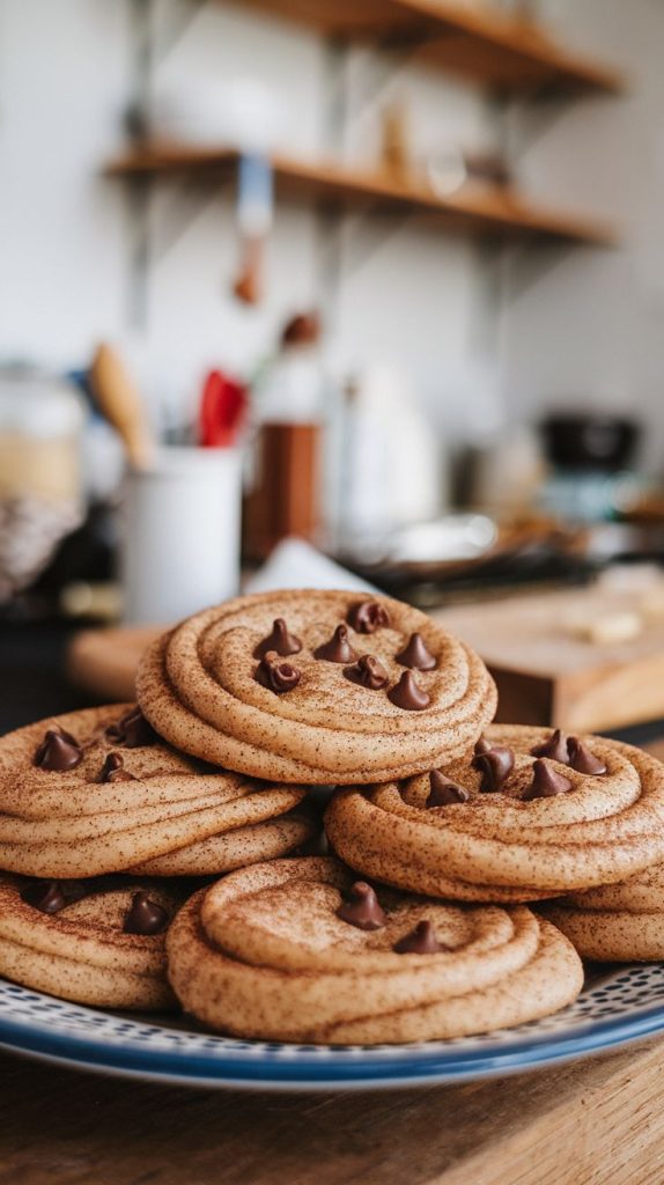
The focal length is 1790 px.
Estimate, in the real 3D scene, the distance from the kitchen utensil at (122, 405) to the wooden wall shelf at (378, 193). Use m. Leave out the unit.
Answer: 1.61
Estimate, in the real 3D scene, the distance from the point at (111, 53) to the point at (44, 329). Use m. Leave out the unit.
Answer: 0.45
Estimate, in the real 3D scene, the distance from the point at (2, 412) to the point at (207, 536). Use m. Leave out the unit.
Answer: 0.76
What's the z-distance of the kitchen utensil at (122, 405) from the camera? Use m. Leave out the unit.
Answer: 1.55
